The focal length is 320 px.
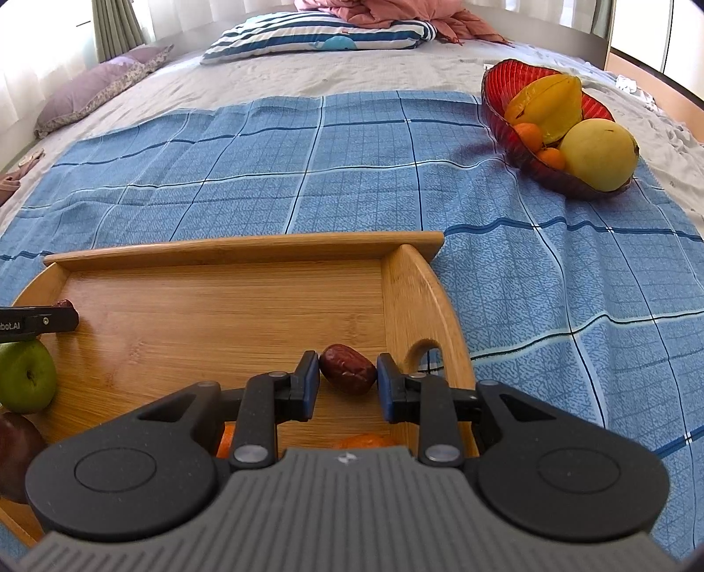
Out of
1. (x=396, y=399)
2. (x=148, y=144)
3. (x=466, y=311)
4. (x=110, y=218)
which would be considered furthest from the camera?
(x=148, y=144)

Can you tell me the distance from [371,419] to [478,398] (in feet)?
0.29

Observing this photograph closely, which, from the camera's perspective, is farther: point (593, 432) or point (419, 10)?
point (419, 10)

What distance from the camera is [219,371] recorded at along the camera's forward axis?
177mm

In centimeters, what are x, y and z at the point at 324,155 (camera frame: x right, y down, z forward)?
(-2.6, -13.4, 33.2)

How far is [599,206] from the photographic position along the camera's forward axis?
26.9cm

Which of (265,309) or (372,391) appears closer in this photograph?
(372,391)

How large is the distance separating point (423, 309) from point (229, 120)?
15.76 inches

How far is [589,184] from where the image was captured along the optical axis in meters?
0.26

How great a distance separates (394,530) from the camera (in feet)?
0.12

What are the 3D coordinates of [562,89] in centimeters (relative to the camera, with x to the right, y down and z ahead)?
(24.6, -22.0, 26.9)

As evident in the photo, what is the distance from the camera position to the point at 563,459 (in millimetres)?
47

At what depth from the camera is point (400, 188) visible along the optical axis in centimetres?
28.7

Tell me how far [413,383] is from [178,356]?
0.505 feet

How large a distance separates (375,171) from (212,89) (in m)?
0.55

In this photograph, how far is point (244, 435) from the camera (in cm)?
6.3

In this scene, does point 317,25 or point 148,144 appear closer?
point 148,144

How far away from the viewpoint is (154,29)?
3.376 feet

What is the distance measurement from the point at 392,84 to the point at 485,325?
0.50 m

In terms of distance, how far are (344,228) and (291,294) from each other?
0.260 ft

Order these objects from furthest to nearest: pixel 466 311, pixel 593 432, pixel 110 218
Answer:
1. pixel 110 218
2. pixel 466 311
3. pixel 593 432

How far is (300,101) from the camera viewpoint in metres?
0.43

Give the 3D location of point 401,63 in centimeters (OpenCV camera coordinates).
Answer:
(12.2, -49.1, 62.0)
